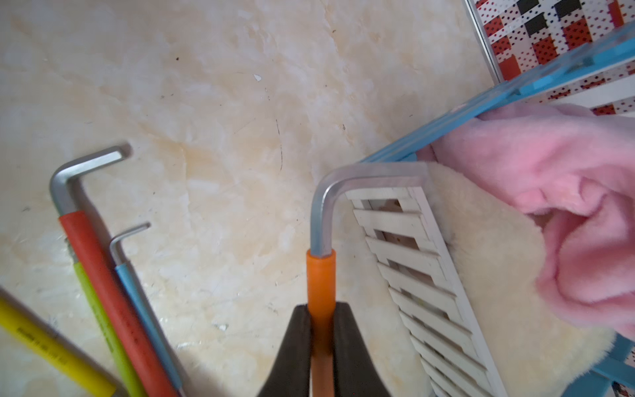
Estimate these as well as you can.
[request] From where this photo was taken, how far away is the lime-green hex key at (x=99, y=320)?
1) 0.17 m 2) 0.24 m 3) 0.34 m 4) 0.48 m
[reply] 1) 0.17 m
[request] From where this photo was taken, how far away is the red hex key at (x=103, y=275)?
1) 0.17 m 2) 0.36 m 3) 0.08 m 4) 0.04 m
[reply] 1) 0.17 m
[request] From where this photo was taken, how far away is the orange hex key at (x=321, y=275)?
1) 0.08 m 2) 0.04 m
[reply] 1) 0.08 m
